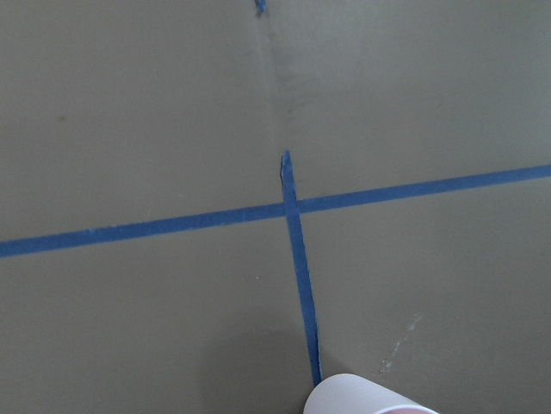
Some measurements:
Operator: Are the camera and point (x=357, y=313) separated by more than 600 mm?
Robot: no
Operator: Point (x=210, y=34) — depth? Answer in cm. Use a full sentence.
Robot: Point (x=210, y=34) sits 29.0 cm from the camera.
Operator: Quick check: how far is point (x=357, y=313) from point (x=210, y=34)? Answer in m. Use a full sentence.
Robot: The real-world distance between point (x=357, y=313) and point (x=210, y=34) is approximately 0.229 m.
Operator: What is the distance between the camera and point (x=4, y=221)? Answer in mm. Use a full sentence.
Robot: The z-distance from the camera to point (x=4, y=221) is 252 mm.
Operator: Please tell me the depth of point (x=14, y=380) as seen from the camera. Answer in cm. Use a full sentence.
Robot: Measured from the camera, point (x=14, y=380) is 24.5 cm away.
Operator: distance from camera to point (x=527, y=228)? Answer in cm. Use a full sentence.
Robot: The camera is separated from point (x=527, y=228) by 32.7 cm.
